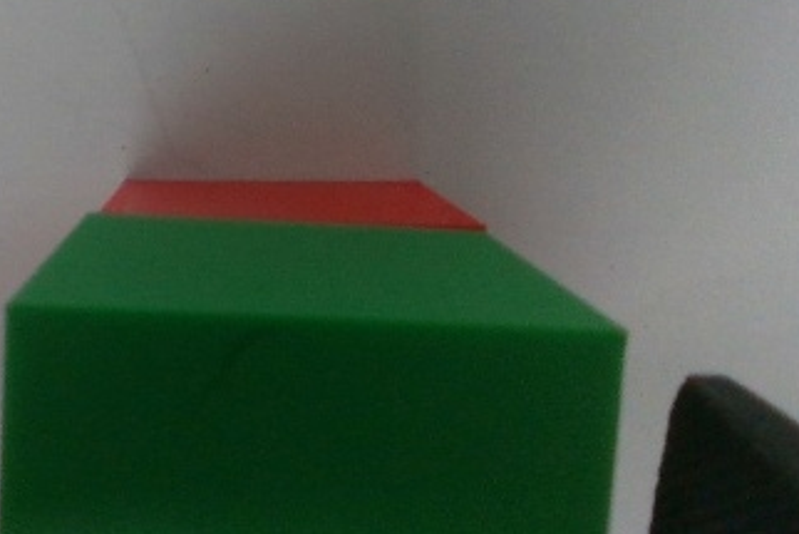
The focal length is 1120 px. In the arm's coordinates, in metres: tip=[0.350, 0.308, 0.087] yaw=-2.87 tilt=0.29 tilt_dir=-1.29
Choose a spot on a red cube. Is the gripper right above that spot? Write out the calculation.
Red cube: pixel (296, 202)
Where the gripper would land: (313, 468)
Gap right in the image ≈ 0.000 m
Gap up in the image ≈ 0.024 m
Image right, in the arm's axes = (cos(yaw), sin(yaw)) = (cos(-2.87), sin(-2.87)) = (-0.963, -0.268)
Image up, in the arm's axes = (-sin(yaw), cos(yaw)) = (0.268, -0.963)
Move = gap right · image right + gap up · image up = 0.000 · (-0.963, -0.268) + 0.024 · (0.268, -0.963) = (0.006, -0.023) m
New position = tip + move = (0.350, 0.308) + (0.006, -0.023) = (0.356, 0.285) m
Length of the move = √(0.006² + (-0.023)²) = 0.024 m
Lined up (within 0.02 m)? 0.024 ≥ 0.02, so no
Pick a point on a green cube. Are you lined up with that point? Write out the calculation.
Green cube: pixel (308, 433)
Where the gripper would land: (313, 468)
Gap right in the image ≈ 0.000 m
Gap up in the image ≈ 0.009 m
Image right, in the arm's axes = (cos(yaw), sin(yaw)) = (cos(-2.87), sin(-2.87)) = (-0.963, -0.268)
Image up, in the arm's axes = (-sin(yaw), cos(yaw)) = (0.268, -0.963)
Move = gap right · image right + gap up · image up = 0.000 · (-0.963, -0.268) + 0.009 · (0.268, -0.963) = (0.002, -0.009) m
New position = tip + move = (0.350, 0.308) + (0.002, -0.009) = (0.352, 0.299) m
Length of the move = √(0.002² + (-0.009)²) = 0.009 m
Lined up (within 0.02 m)? 0.009 < 0.02, so yes
